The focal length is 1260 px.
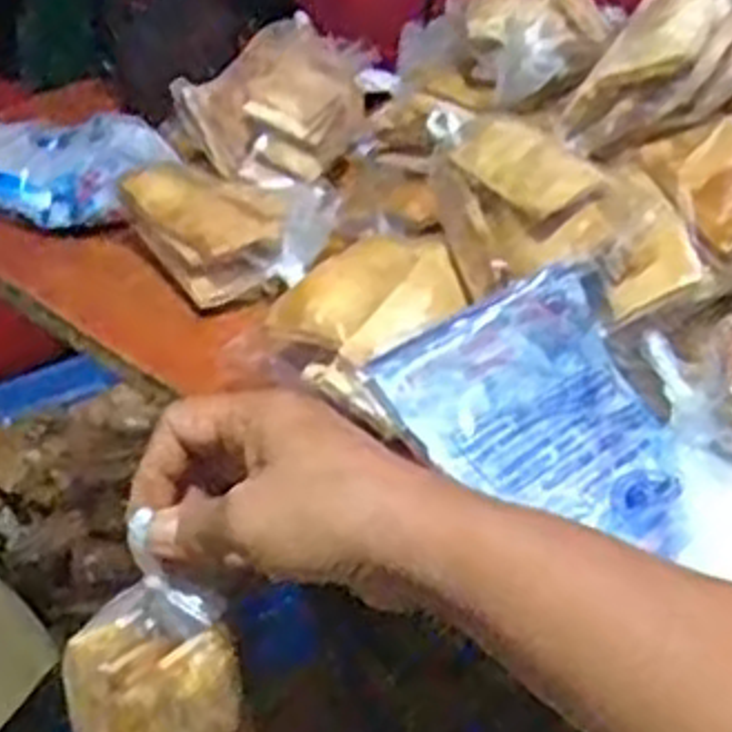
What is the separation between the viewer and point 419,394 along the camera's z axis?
504mm

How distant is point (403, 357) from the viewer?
50.8 centimetres

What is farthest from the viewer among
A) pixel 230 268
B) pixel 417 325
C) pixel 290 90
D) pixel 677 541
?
pixel 290 90

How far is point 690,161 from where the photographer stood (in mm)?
541

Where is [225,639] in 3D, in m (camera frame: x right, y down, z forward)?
(-0.055, 0.107, 0.489)

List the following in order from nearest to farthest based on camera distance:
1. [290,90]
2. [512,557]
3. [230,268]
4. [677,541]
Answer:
[512,557] → [677,541] → [230,268] → [290,90]

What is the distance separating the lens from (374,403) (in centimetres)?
50.8

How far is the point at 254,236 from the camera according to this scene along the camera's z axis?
598mm

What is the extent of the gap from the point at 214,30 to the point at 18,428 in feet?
2.655

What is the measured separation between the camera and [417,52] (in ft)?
2.135

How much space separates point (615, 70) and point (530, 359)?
0.134 meters

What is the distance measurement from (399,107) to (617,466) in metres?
0.255

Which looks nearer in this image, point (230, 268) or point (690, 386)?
point (690, 386)

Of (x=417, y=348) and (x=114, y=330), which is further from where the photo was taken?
(x=114, y=330)

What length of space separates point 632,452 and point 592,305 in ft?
0.197

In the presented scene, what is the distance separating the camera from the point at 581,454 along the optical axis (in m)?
0.497

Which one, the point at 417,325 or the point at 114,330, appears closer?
the point at 417,325

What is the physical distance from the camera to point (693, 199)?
0.526 metres

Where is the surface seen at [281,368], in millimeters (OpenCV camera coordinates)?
(-36, 1, 539)

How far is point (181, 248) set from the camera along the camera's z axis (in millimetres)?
611

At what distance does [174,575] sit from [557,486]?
5.92 inches

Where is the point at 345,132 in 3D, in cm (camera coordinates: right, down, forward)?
(-1.2, -13.6, 74.7)

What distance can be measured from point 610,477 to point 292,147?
0.277 m
